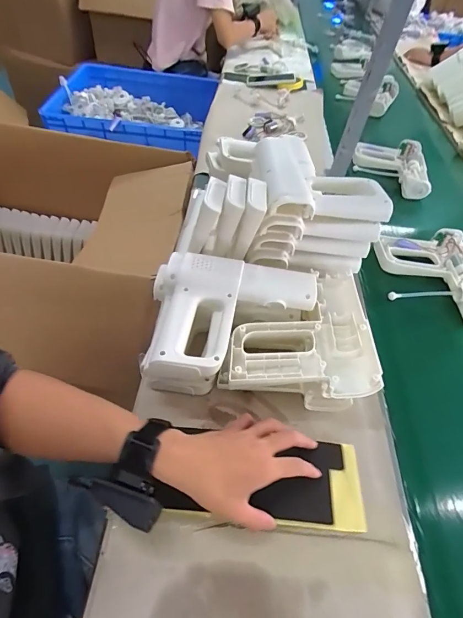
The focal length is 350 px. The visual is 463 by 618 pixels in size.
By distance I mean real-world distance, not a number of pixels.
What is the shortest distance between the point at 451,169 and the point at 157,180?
87.7 cm

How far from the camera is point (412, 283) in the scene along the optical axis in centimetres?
68.3

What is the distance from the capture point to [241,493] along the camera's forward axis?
351 millimetres

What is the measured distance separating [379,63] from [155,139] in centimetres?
69.4

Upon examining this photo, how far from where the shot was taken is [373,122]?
116.4 centimetres

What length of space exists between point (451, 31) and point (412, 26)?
31.6 centimetres

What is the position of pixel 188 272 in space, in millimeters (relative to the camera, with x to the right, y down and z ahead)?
(-57, -48, 473)

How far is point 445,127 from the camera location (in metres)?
1.15

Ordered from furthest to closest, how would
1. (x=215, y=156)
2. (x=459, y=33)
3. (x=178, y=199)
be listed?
(x=459, y=33) → (x=178, y=199) → (x=215, y=156)

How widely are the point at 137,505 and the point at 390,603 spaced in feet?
0.90

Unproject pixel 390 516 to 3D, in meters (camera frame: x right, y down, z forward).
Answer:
(0.186, 0.242, 0.413)

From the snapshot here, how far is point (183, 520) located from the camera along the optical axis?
0.39m

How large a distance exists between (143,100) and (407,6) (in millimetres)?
899

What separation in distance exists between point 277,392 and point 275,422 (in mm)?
77

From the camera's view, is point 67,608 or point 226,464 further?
point 67,608

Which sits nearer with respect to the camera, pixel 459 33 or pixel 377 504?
pixel 377 504

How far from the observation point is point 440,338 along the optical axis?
0.67 metres

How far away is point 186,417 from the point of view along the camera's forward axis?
47.5 cm

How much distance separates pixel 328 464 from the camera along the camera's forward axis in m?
0.44

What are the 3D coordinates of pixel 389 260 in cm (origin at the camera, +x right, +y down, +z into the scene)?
(30.6, -9.4, 68.6)

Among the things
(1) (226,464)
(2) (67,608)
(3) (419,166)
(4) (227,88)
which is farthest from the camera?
(4) (227,88)

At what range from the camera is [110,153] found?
0.95 metres
